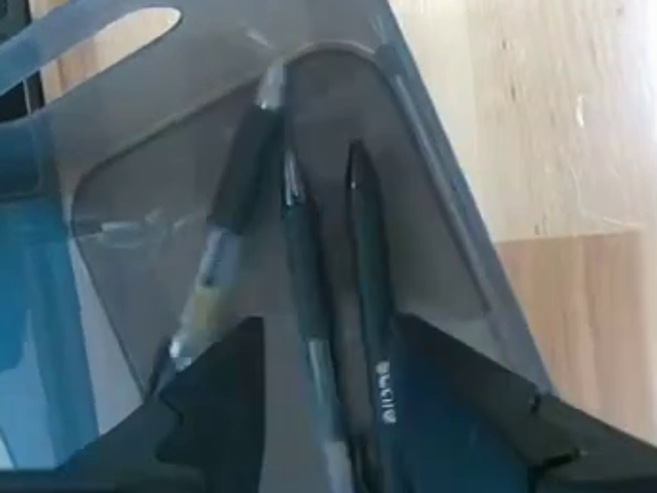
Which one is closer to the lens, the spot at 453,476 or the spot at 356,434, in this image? When the spot at 453,476 and the spot at 356,434 are compared by distance to the camera, the closer is the spot at 453,476.
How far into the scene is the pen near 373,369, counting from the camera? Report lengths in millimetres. The distance from the camera to the pen near 373,369 is 190 mm.
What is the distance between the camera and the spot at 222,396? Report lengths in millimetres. The estimated depth of the spot at 222,396 from the camera is 74 mm.
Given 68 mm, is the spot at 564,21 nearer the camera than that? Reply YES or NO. NO
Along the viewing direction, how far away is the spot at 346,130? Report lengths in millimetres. As far as I can tell, the spot at 346,130 is 185 mm from the camera.
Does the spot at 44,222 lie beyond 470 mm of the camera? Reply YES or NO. NO
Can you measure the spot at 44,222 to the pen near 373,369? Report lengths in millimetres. The segment joining the spot at 44,222 and the pen near 373,369 has a length of 120 mm.
